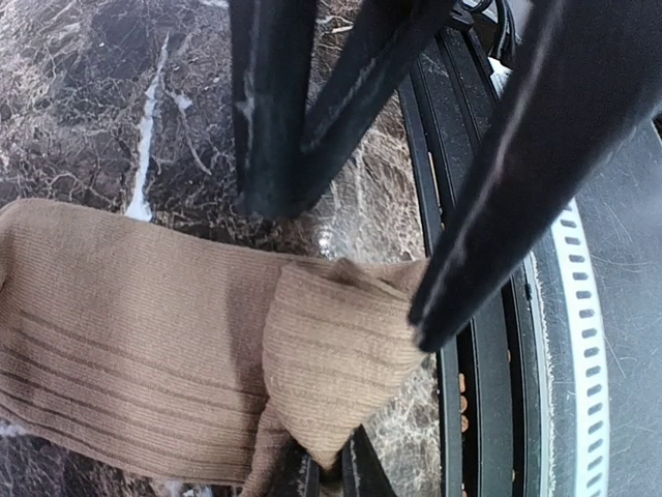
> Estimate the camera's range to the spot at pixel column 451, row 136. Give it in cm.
Maybe 16.9 centimetres.
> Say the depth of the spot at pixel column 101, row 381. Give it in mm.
86 millimetres or so.
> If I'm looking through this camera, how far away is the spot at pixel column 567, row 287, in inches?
About 6.3 inches from the camera.
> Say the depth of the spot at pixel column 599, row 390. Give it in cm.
Around 14.7 centimetres.
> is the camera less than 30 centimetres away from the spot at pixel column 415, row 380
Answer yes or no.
yes
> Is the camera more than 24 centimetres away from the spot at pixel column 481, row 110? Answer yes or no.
no
